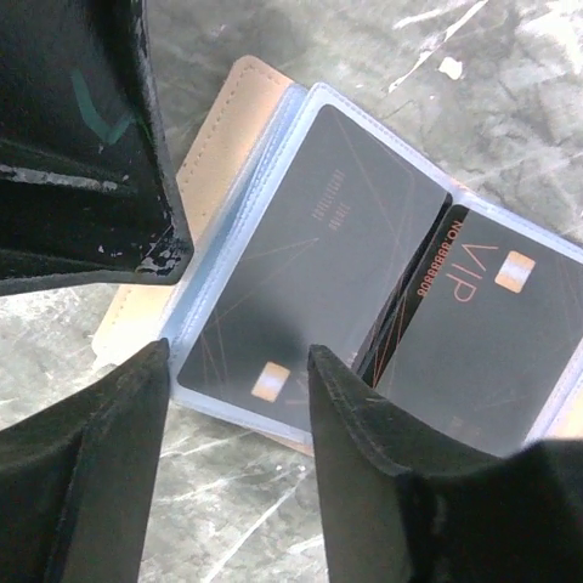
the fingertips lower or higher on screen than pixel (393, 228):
Lower.
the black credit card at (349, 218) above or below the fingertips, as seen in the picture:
Above.
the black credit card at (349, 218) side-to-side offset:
Right: 3.3 centimetres.
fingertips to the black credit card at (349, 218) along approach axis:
3.7 centimetres.
